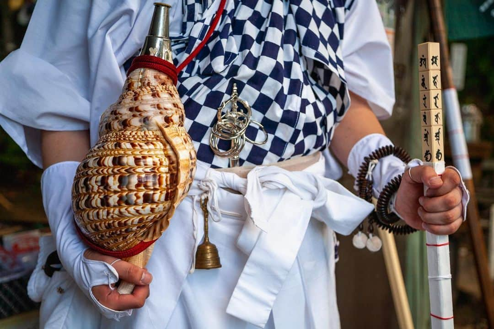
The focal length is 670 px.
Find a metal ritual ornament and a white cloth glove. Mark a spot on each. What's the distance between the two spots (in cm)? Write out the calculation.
Metal ritual ornament: pixel (233, 128), depth ≈ 100.0 cm
White cloth glove: pixel (70, 236), depth ≈ 94.4 cm
Gap across the image ≈ 27.6 cm
Depth gap = 100.0 − 94.4 = 5.6 cm
Total distance = √(gap across the image² + depth gap²) = √(27.6² + 5.6²) = 28.2 cm
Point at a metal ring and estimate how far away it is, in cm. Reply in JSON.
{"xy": [230, 127], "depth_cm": 100.0}
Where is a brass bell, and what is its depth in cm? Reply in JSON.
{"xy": [206, 246], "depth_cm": 96.8}
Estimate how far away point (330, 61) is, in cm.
107.2
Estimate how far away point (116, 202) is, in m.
0.825
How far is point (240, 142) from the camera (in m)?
1.008
